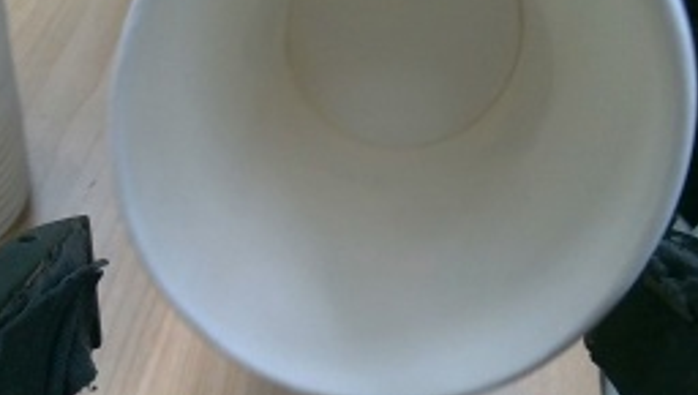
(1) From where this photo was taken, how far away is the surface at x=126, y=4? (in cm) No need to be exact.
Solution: 28 cm
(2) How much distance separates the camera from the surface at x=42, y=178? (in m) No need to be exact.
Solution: 0.21 m
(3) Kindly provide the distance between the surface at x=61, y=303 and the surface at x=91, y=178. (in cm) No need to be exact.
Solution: 15 cm
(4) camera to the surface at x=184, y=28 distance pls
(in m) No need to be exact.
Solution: 0.09 m
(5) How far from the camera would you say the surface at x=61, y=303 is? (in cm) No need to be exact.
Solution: 8 cm
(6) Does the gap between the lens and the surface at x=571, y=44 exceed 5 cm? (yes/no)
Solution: yes
